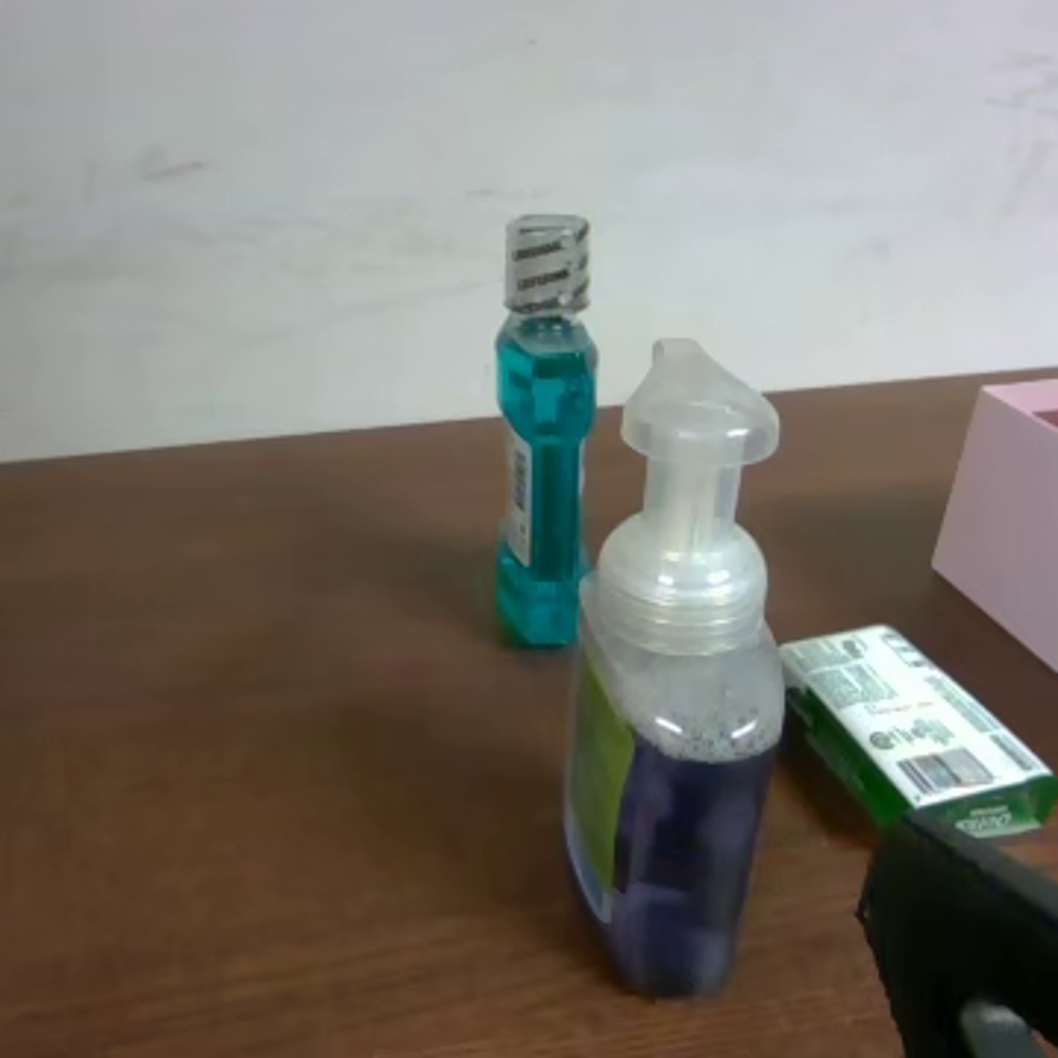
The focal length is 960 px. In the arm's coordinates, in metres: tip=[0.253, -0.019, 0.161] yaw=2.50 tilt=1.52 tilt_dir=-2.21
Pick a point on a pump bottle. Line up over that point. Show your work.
Pump bottle: at (671, 692)
Where the gripper would land: below the picture
Error right in the picture ≈ 0.059 m
Error up in the picture ≈ 0.116 m
Picture right, in the arm's axes = (cos(yaw), sin(yaw)) = (cos(2.50), sin(2.50)) = (-0.801, 0.598)
Picture up, in the arm's axes = (-sin(yaw), cos(yaw)) = (-0.598, -0.801)
Move = error right * picture right + error up * picture up = 0.059 * (-0.801, 0.598) + 0.116 * (-0.598, -0.801) = (-0.117, -0.058) m
New position = tip + move = (0.253, -0.019) + (-0.117, -0.058) = (0.136, -0.077) m
Distance to move = sqrt((-0.117)^2 + (-0.058)^2) = 0.131 m
Lined up before the move (within 0.02 m)? 0.131 >= 0.02, so no
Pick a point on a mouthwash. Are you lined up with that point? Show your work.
Mouthwash: at (542, 442)
Where the gripper would land: below the picture
Error right in the picture ≈ 0.044 m
Error up in the picture ≈ 0.272 m
Picture right, in the arm's axes = (cos(yaw), sin(yaw)) = (cos(2.50), sin(2.50)) = (-0.801, 0.598)
Picture up, in the arm's axes = (-sin(yaw), cos(yaw)) = (-0.598, -0.801)
Move = error right * picture right + error up * picture up = 0.044 * (-0.801, 0.598) + 0.272 * (-0.598, -0.801) = (-0.198, -0.192) m
New position = tip + move = (0.253, -0.019) + (-0.198, -0.192) = (0.055, -0.211) m
Distance to move = sqrt((-0.198)^2 + (-0.192)^2) = 0.276 m
Lined up (within 0.02 m)? 0.276 >= 0.02, so no
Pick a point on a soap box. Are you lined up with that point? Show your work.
Soap box: at (921, 730)
Where the gripper would land: below the picture
Error right in the picture ≈ 0.168 m
Error up in the picture ≈ 0.185 m
Picture right, in the arm's axes = (cos(yaw), sin(yaw)) = (cos(2.50), sin(2.50)) = (-0.801, 0.598)
Picture up, in the arm's axes = (-sin(yaw), cos(yaw)) = (-0.598, -0.801)
Move = error right * picture right + error up * picture up = 0.168 * (-0.801, 0.598) + 0.185 * (-0.598, -0.801) = (-0.245, -0.048) m
New position = tip + move = (0.253, -0.019) + (-0.245, -0.048) = (0.008, -0.067) m
Distance to move = sqrt((-0.245)^2 + (-0.048)^2) = 0.250 m
Lined up (within 0.02 m)? 0.250 >= 0.02, so no
